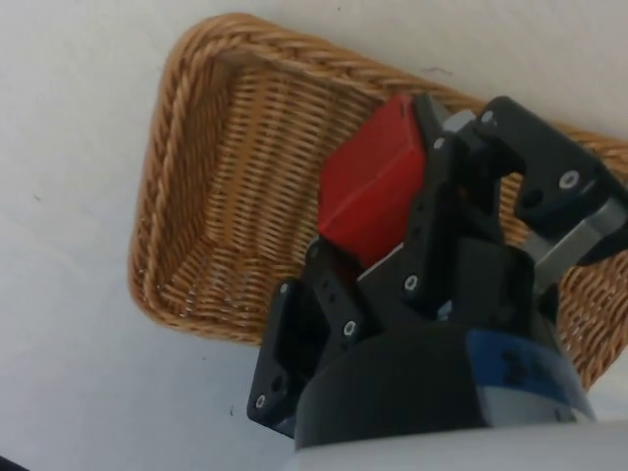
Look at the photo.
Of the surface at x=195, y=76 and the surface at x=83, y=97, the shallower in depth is the surface at x=195, y=76.
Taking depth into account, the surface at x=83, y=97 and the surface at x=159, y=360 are 0.23 meters apart.
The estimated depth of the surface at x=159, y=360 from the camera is 0.48 meters.
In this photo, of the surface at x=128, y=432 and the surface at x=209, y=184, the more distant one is the surface at x=128, y=432.
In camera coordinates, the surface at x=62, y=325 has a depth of 0.46 meters.
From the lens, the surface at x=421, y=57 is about 0.32 meters away.
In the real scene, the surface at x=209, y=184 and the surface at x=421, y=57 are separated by 0.14 meters, point to point.
